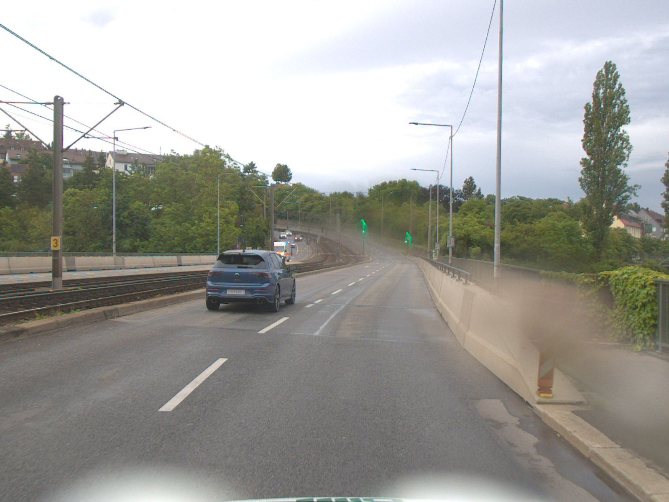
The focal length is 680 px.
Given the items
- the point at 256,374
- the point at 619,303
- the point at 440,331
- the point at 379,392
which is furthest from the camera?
the point at 440,331

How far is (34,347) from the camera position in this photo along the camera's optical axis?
9691mm

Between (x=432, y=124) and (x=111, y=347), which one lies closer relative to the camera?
(x=111, y=347)

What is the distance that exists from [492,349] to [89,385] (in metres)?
5.29

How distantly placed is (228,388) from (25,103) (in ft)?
55.9

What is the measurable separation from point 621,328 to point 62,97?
56.4 feet

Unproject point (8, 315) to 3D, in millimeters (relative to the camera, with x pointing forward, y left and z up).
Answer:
(13214, 6476, -1214)

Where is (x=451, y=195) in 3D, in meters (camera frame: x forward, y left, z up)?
(51.69, -8.89, 4.01)

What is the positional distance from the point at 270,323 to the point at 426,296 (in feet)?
31.7

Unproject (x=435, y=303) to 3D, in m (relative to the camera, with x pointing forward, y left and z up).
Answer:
(19.50, -2.88, -1.44)

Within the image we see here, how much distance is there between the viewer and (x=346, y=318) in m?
15.0

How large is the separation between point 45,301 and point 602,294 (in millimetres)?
12991

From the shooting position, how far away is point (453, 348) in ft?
35.7

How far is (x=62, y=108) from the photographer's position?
821 inches

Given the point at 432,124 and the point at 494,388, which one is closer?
the point at 494,388

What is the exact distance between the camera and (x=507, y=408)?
266 inches

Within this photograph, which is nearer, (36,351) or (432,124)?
(36,351)

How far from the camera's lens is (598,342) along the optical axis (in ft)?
35.6

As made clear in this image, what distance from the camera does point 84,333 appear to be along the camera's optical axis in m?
11.3

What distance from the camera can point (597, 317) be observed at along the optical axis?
39.1 ft

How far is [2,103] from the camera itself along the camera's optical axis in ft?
68.6

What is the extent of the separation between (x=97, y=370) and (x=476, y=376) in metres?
4.65

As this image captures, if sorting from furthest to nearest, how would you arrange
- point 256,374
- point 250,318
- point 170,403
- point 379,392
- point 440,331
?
1. point 250,318
2. point 440,331
3. point 256,374
4. point 379,392
5. point 170,403
